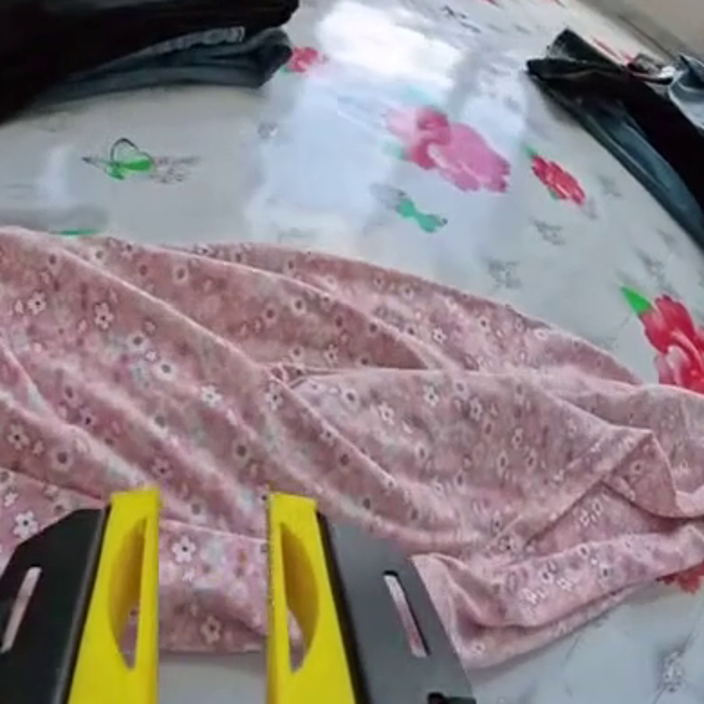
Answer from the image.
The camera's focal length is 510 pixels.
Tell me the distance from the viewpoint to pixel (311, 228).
37.5 centimeters.
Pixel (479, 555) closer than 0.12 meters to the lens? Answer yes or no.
No.
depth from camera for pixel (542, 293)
44.8 centimeters.
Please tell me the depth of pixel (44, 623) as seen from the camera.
6.4 centimeters.
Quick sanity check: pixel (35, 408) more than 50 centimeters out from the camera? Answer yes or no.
No.
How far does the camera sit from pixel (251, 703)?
19.7 centimeters.
